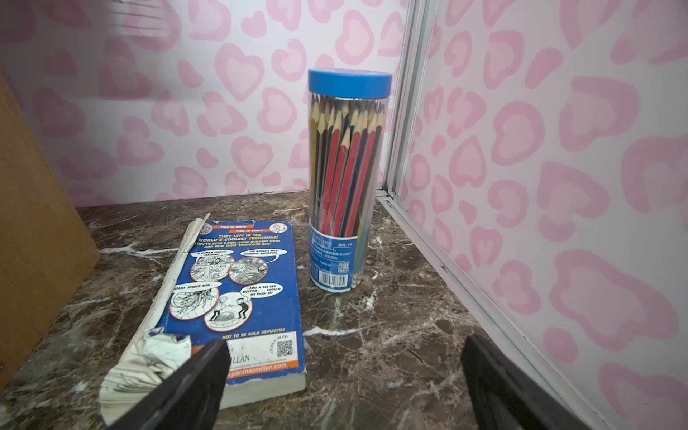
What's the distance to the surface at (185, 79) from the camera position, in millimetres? I'd estimate 378 millimetres.
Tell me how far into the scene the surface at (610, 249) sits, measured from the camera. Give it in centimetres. 22.5 centimetres or so.
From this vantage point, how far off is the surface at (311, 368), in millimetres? Close to 206 millimetres.
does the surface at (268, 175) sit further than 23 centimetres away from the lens yes
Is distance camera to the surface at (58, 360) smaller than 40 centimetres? yes
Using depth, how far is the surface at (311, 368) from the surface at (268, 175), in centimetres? Estimated: 36.0 centimetres.
